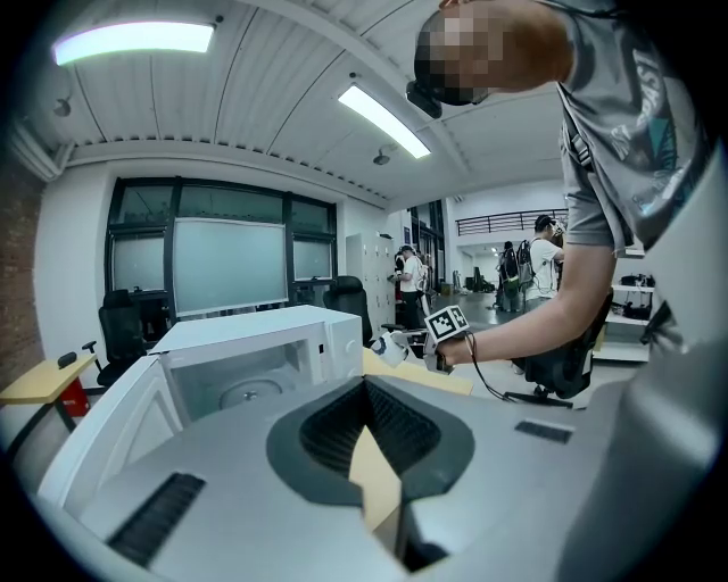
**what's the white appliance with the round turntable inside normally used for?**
Heating up food

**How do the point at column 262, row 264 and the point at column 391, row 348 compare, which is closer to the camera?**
point at column 391, row 348

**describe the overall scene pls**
A fisheye view of a bright indoor workspace with strip lights on the ceiling, office chairs and wide windows. A white microwave stands open near the gripper, and a person in a grey T-shirt reaches in from the right holding a device with a black-and-white marker on it. More people are standing in the background near lockers and tables.

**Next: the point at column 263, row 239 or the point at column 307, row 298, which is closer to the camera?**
point at column 263, row 239

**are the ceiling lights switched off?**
No, they're on

